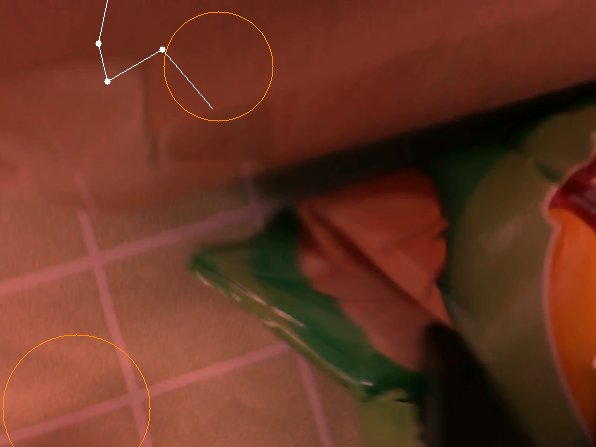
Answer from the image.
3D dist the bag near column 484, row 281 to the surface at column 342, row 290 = 2.4 centimeters.
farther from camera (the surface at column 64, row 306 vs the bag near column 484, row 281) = The surface at column 64, row 306.
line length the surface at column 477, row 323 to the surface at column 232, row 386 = 8.3 centimeters.
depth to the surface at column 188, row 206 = 15.8 centimeters.
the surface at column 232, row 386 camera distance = 15.7 centimeters.
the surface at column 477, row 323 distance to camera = 9.6 centimeters.
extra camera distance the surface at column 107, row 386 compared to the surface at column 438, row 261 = 5.4 centimeters.
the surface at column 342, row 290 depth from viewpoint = 10.0 centimeters.
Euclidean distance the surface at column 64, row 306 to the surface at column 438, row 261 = 10.6 centimeters.
